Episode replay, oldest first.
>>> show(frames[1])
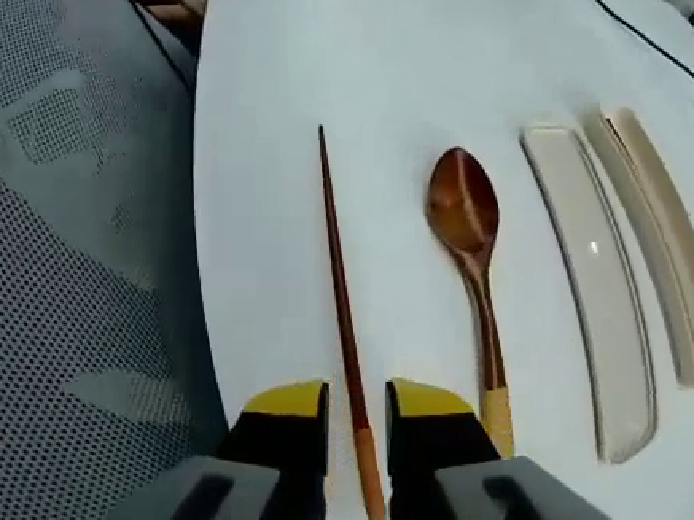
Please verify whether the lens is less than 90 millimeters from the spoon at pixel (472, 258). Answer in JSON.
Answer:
{"result": false}
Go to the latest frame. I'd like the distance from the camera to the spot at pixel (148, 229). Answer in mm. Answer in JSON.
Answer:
{"result_mm": 195}
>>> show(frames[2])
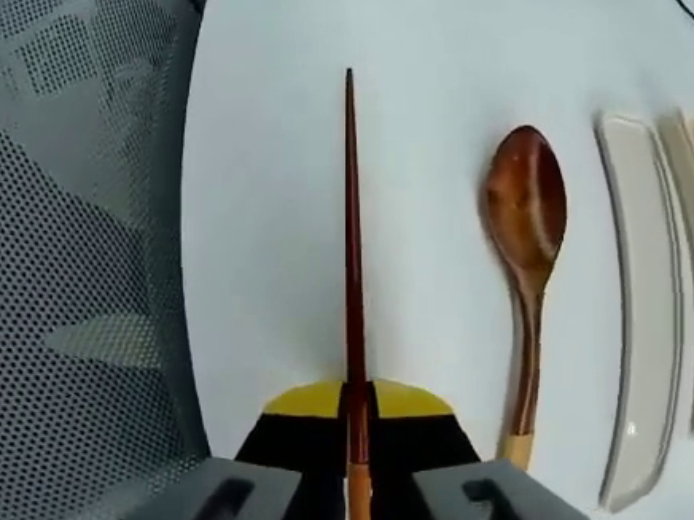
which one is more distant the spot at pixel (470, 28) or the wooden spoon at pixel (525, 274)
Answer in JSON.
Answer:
{"result": "spot at pixel (470, 28)"}
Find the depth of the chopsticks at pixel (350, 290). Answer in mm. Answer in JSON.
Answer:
{"result_mm": 129}
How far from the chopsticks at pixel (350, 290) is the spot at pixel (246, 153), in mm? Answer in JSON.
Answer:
{"result_mm": 75}
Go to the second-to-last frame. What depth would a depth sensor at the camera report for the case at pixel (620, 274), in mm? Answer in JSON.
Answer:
{"result_mm": 166}
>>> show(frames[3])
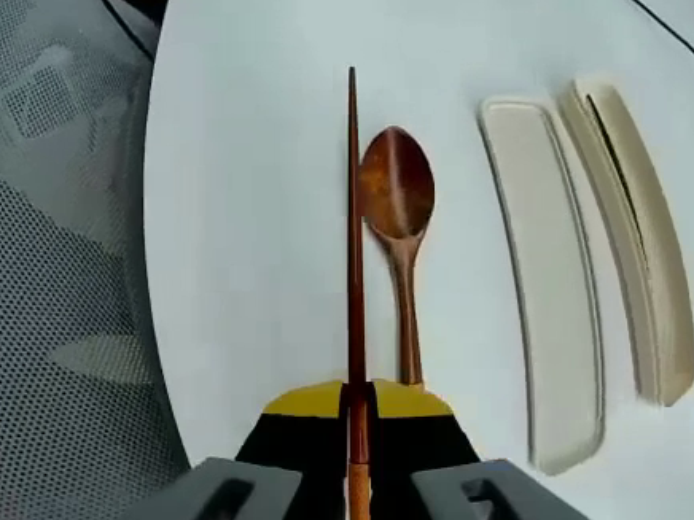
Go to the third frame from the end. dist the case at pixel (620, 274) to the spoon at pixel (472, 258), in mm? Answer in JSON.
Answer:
{"result_mm": 113}
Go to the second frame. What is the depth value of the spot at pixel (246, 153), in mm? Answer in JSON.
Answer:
{"result_mm": 139}
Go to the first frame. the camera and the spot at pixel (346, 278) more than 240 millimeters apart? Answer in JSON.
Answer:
{"result": false}
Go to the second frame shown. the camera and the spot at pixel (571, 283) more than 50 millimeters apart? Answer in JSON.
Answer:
{"result": true}
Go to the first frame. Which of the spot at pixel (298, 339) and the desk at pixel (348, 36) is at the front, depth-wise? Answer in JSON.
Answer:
{"result": "spot at pixel (298, 339)"}
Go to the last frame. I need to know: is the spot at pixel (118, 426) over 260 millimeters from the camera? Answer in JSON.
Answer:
{"result": false}
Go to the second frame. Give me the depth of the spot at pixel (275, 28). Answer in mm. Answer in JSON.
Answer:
{"result_mm": 149}
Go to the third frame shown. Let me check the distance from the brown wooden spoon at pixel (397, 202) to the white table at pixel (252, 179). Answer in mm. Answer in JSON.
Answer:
{"result_mm": 82}
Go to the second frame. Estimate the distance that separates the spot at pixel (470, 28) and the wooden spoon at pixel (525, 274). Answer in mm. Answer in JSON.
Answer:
{"result_mm": 139}
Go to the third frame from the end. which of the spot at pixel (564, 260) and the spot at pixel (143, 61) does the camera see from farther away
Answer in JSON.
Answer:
{"result": "spot at pixel (143, 61)"}
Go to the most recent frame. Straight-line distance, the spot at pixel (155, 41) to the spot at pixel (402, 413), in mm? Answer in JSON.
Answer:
{"result_mm": 363}
